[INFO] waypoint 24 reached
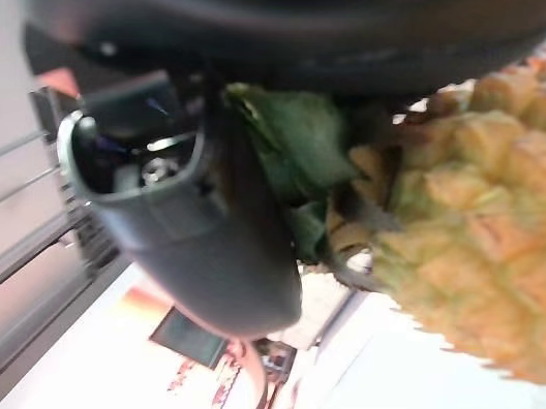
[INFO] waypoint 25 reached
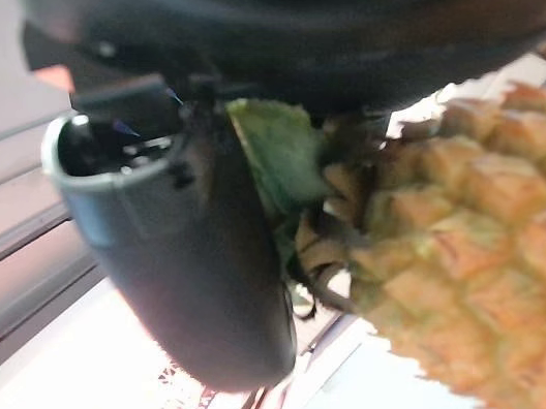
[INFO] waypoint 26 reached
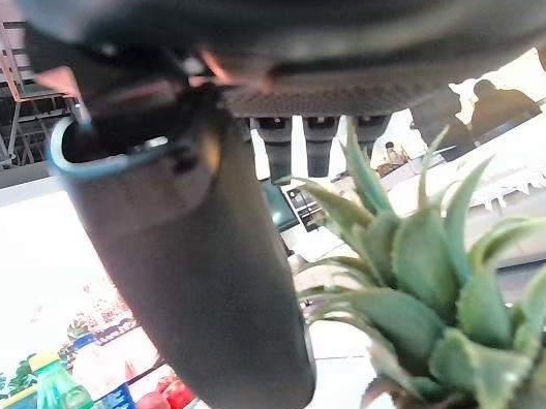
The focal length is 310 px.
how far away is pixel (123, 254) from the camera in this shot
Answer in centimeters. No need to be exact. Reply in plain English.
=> Pixel (123, 254) has a depth from the camera of 6 cm.
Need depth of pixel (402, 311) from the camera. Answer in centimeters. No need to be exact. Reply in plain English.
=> The camera is separated from pixel (402, 311) by 7 cm.
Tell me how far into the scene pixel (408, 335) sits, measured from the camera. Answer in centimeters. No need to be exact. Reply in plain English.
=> Seen from the camera, pixel (408, 335) lies at a depth of 7 cm.
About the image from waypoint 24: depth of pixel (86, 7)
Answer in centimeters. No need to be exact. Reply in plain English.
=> The camera is separated from pixel (86, 7) by 4 cm.
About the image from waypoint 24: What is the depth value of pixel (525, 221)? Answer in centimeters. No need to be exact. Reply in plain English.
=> The distance from the camera to pixel (525, 221) comes out to 6 cm.
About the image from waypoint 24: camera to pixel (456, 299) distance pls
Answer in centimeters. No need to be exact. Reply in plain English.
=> The camera is separated from pixel (456, 299) by 7 cm.
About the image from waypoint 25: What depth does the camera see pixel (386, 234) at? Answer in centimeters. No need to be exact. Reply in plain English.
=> From the lens, pixel (386, 234) is about 7 cm away.
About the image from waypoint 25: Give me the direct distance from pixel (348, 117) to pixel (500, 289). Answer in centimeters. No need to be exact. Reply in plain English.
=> A string stretched from pixel (348, 117) to pixel (500, 289) would measure 5 cm.
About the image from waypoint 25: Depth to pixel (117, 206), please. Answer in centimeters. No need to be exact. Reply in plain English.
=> The camera is separated from pixel (117, 206) by 6 cm.
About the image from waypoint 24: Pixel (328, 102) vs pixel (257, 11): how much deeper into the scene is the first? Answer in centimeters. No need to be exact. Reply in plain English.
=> Taking pixel (257, 11) as the reference, pixel (328, 102) is farther away by 2 cm.
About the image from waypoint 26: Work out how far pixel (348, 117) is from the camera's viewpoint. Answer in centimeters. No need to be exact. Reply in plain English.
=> Along the camera's viewing axis, pixel (348, 117) is 11 cm out.
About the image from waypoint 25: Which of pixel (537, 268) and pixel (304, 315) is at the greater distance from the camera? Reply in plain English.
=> Between pixel (537, 268) and pixel (304, 315), the object deeper in the scene is pixel (304, 315).
